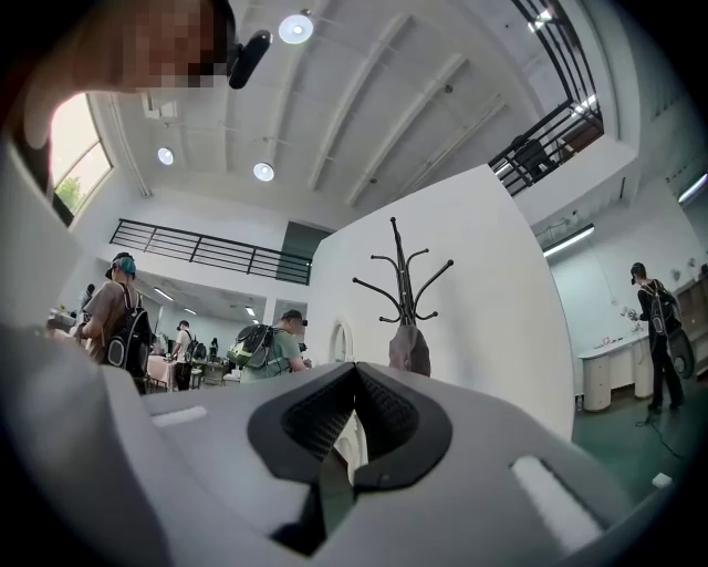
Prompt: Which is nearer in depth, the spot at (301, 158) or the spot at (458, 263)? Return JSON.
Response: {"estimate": "spot at (458, 263)"}

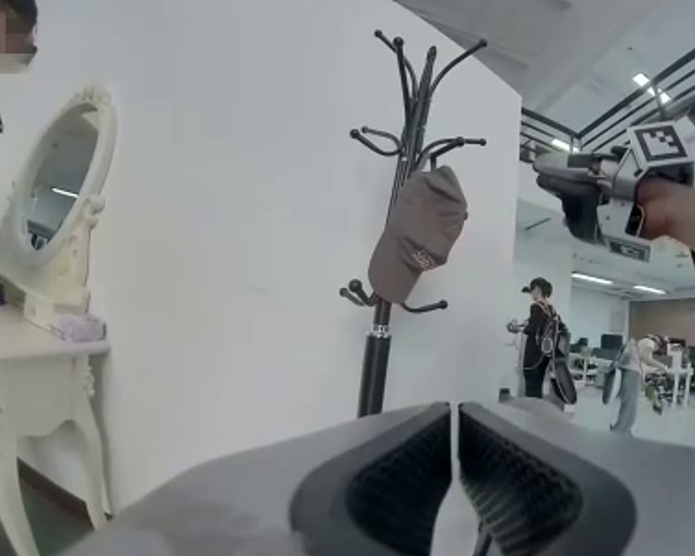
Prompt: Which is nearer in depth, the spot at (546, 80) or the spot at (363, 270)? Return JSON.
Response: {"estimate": "spot at (363, 270)"}

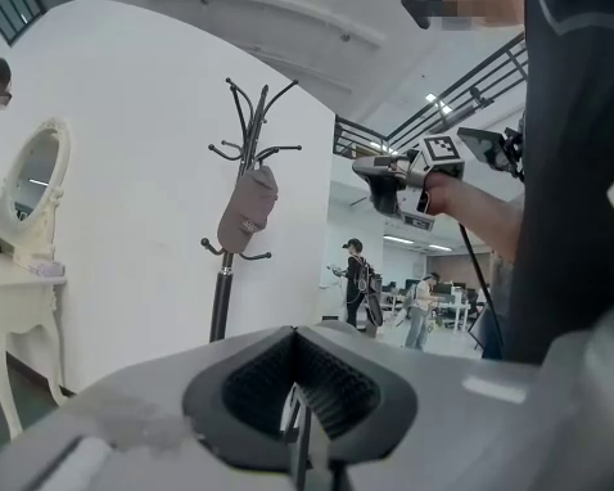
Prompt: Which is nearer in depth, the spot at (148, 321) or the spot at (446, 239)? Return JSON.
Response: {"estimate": "spot at (148, 321)"}

